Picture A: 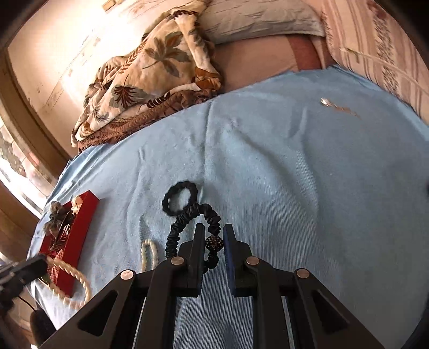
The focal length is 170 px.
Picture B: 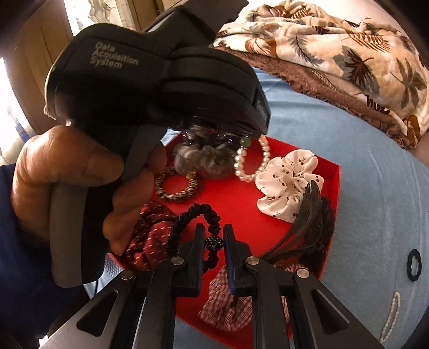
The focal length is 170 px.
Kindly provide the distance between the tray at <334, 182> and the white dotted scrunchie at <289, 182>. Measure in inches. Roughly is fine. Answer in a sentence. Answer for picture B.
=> From the tray at <334, 182> to the white dotted scrunchie at <289, 182> it is 3 in.
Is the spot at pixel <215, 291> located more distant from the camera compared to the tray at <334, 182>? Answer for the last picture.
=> No
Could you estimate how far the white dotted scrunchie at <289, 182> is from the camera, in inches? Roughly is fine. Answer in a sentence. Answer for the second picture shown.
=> The scene depth at the white dotted scrunchie at <289, 182> is 7 in.
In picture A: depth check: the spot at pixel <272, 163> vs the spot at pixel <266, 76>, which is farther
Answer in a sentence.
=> As for the spot at pixel <272, 163> and the spot at pixel <266, 76>, the farther away is the spot at pixel <266, 76>.
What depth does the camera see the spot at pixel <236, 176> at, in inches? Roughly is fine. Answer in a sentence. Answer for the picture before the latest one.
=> From the lens, the spot at pixel <236, 176> is about 8 in away.
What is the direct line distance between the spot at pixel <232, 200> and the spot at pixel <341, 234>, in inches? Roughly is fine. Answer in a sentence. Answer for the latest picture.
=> The actual distance between the spot at pixel <232, 200> and the spot at pixel <341, 234> is close to 6 in.
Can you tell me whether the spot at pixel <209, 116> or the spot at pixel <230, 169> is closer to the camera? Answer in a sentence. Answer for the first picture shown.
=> Of the two, the spot at pixel <209, 116> and the spot at pixel <230, 169>, the one nearest the camera is the spot at pixel <230, 169>.
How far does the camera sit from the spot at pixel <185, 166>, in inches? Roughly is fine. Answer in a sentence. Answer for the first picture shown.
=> From where the picture was taken, the spot at pixel <185, 166> is about 10 in away.
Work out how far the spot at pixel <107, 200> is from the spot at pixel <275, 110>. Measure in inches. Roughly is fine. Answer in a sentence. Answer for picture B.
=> The distance separating the spot at pixel <107, 200> and the spot at pixel <275, 110> is roughly 14 in.
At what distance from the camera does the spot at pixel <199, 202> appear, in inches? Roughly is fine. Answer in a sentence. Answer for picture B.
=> The photo places the spot at pixel <199, 202> at a depth of 8 in.
